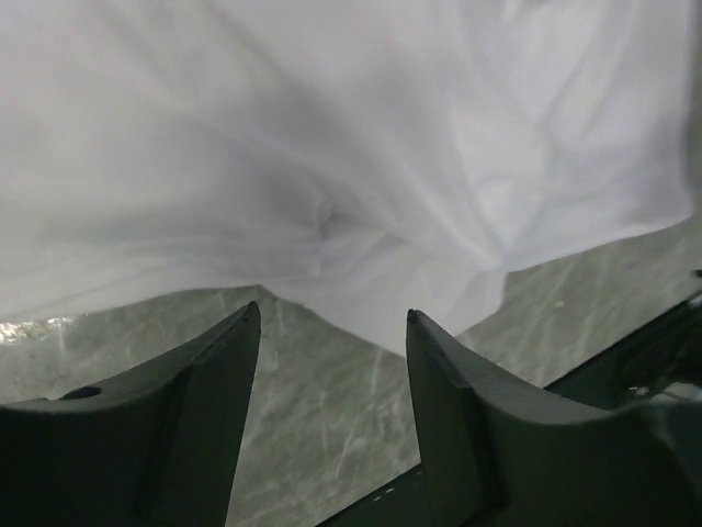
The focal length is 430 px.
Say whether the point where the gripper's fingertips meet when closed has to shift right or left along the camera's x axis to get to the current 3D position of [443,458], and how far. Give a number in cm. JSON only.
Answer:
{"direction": "right", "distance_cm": 2.6}

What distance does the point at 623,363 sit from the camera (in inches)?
15.83

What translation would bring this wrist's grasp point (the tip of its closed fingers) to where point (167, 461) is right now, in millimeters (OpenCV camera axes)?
(-27, 17, -73)

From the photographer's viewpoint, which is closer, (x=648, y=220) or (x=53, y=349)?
(x=53, y=349)

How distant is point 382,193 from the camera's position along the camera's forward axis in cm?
24.6

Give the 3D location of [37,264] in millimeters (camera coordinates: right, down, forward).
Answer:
(-134, -1, 183)

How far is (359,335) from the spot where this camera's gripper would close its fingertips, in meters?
0.121

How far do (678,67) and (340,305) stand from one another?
32.3 cm

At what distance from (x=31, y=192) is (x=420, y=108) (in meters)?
0.193

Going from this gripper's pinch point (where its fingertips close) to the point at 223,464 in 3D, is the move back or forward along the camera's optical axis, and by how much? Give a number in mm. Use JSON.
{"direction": "back", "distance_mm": 40}

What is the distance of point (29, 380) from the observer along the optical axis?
194 millimetres

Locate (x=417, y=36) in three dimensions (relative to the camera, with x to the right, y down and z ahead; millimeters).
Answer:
(36, -123, 229)

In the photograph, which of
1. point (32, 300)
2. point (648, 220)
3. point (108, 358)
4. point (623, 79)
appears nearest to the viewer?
point (32, 300)

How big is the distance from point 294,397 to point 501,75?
0.762ft

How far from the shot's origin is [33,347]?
0.191 meters

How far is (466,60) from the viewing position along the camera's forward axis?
9.67 inches

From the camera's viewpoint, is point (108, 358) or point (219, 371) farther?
point (108, 358)

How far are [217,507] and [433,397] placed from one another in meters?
0.060

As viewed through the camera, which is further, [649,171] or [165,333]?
[649,171]

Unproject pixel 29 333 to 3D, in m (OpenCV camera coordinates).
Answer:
(-0.142, 0.030, 0.189)

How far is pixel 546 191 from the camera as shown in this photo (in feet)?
0.992

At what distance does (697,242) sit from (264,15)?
444mm

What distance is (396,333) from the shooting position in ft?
0.915

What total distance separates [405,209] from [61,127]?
173 millimetres

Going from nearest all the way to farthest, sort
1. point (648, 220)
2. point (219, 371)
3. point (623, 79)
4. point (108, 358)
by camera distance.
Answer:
point (219, 371)
point (108, 358)
point (623, 79)
point (648, 220)

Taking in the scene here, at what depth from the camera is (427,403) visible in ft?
0.355

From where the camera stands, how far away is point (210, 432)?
0.321 ft
